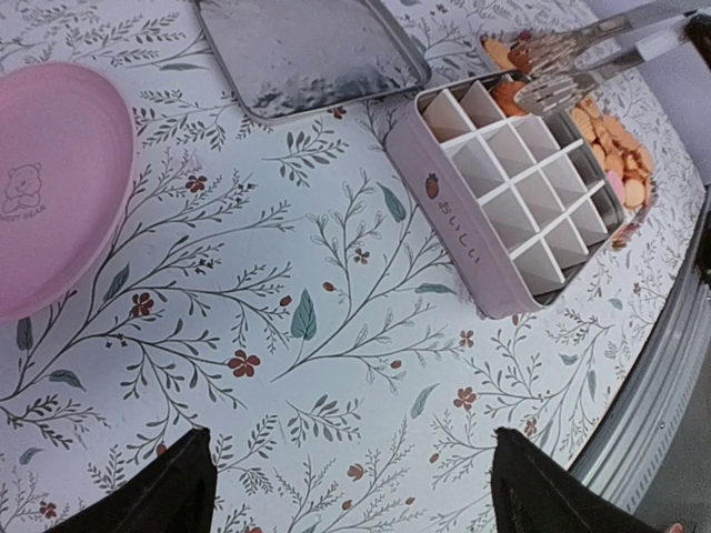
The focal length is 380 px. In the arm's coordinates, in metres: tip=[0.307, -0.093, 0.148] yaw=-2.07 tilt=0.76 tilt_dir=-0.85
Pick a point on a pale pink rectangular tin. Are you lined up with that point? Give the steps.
Pale pink rectangular tin: pixel (478, 239)
Going straight down, the gripper lands at: (283, 398)
Offset right in the image ≈ 0.122 m
Offset up in the image ≈ 0.105 m
Image right, in the arm's axes = (cos(yaw), sin(yaw)) = (cos(-2.07), sin(-2.07)) = (-0.479, -0.878)
Image up, in the arm's axes = (-sin(yaw), cos(yaw)) = (0.878, -0.479)
Move = offset right × image right + offset up × image up = 0.122 × (-0.479, -0.878) + 0.105 × (0.878, -0.479) = (0.034, -0.157) m
Target = tip + move = (0.307, -0.093) + (0.034, -0.157) = (0.341, -0.250) m
Distance to move = √(0.034² + (-0.157)²) = 0.161 m
Lined up (within 0.02 m)? 0.161 ≥ 0.02, so no
